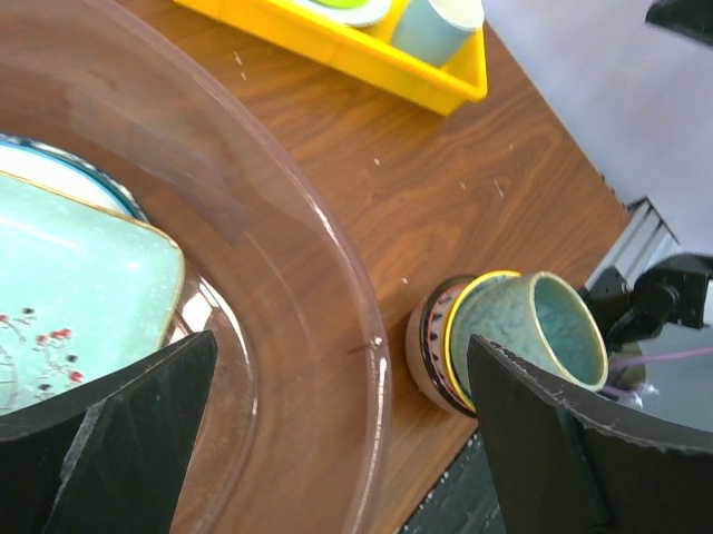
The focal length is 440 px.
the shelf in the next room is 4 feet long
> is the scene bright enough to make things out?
yes, it's well lit
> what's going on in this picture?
a gripper's dark fingers are over a wooden table with a big clear round container holding dishes, a stack of cups or bowls beside it, and a yellow tray at the top.
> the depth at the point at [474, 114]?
Its depth is about 597 mm.
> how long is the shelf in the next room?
4 feet
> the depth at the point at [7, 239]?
Roughly 258 mm.
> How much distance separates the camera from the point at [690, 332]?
Estimated at 671 mm.
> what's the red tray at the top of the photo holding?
the tray is actually yellow, and it holds a pale cup and something white and green.
